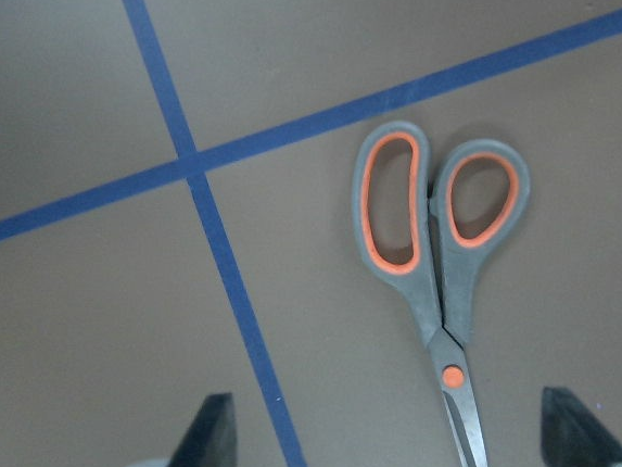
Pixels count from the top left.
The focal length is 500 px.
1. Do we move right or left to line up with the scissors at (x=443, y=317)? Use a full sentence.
The lateral correction needed for the scissors at (x=443, y=317) is to the right.
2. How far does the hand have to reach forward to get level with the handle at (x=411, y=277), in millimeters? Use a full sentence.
Counting only the direction the gripper points, the handle at (x=411, y=277) is ahead of the jaw tips by 71 millimeters.
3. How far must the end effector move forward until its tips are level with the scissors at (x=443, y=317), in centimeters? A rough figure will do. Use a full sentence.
For the fingertips to be even with the scissors at (x=443, y=317), the arm must advance 8 centimeters.
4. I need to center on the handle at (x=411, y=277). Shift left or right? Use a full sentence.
With respect to the fingers, the handle at (x=411, y=277) is located on the right.
